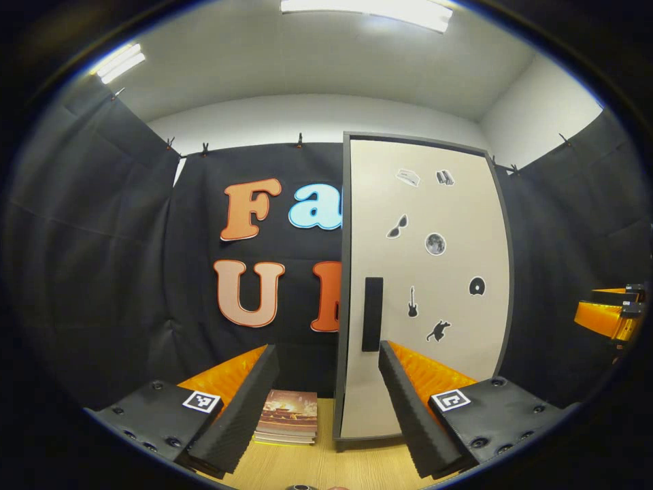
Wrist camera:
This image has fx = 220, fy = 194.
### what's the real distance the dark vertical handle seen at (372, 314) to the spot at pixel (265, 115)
202.3 cm

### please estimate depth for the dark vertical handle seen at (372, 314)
37.5 cm

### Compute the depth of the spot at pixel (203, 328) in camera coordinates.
82.6 cm

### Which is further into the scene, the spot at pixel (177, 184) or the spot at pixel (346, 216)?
The spot at pixel (177, 184)

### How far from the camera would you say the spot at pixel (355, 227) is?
41.8 cm

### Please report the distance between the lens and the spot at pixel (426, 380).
8.5 cm

